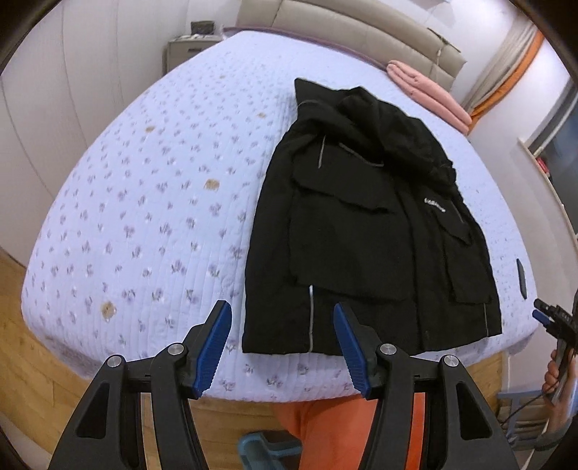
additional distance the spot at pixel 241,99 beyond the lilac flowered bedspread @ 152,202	173mm
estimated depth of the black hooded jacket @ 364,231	289mm
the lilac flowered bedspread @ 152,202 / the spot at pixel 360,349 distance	292mm
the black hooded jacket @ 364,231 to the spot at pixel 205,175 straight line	239mm
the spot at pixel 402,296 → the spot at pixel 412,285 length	32mm
